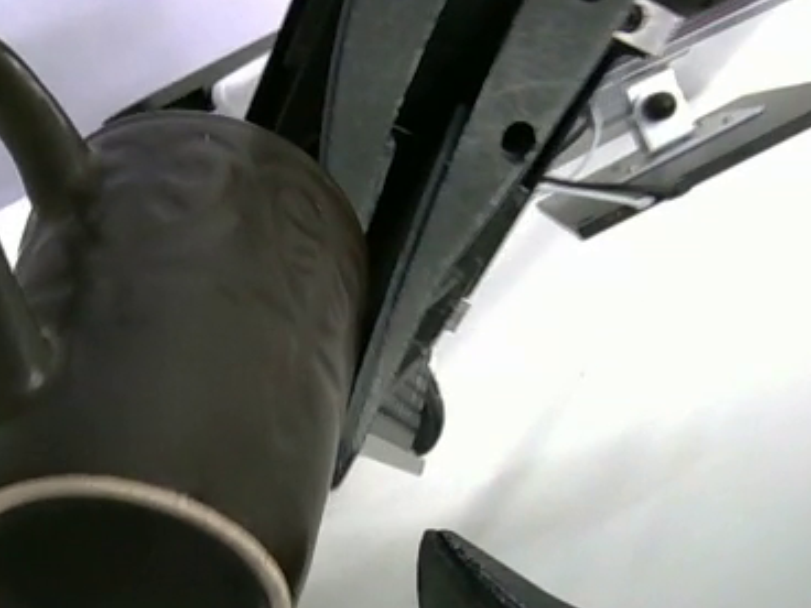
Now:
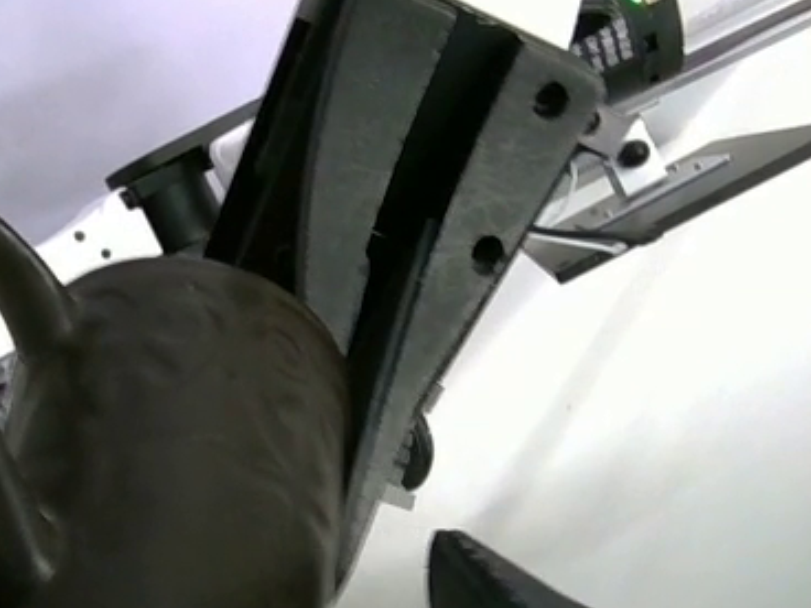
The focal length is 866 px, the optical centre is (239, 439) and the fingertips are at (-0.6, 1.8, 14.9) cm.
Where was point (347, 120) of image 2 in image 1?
out of view
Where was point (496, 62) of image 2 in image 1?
out of view
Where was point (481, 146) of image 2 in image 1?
[517, 28]
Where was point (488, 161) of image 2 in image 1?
[523, 45]
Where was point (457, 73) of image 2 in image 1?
out of view
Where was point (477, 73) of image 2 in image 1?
out of view
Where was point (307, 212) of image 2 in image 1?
[334, 89]
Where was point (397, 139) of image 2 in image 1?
[429, 17]
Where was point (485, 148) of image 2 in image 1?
[521, 31]
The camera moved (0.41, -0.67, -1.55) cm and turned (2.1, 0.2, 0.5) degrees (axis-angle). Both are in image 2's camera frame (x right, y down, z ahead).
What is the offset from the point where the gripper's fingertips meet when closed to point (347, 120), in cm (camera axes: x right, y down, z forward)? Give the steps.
In image 1: out of view, so can't triangulate
Depth ~ 17.3 cm
Right of the camera = (x - centre x) * depth / focal length = (347 - 239) * 17.3 / 866 = 2.2 cm
Down from the camera = (y - centre y) * depth / focal length = (120 - 439) * 17.3 / 866 = -6.4 cm
From the fingertips = (right, down, depth) - fingertips = (2.2, -6.4, 17.3) - (-0.6, 1.8, 14.9) = (2.8, -8.2, 2.4) cm
Would closing now pinch that exact spot? no
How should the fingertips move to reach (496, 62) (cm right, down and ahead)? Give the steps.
In image 1: out of view, so can't triangulate
Depth ~ 17.7 cm
Right of the camera = (x - centre x) * depth / focal length = (496 - 239) * 17.7 / 866 = 5.3 cm
Down from the camera = (y - centre y) * depth / focal length = (62 - 439) * 17.7 / 866 = -7.7 cm
From the fingertips = (right, down, depth) - fingertips = (5.3, -7.7, 17.7) - (-0.6, 1.8, 14.9) = (5.9, -9.5, 2.8) cm
Would closing now pinch that exact spot? no
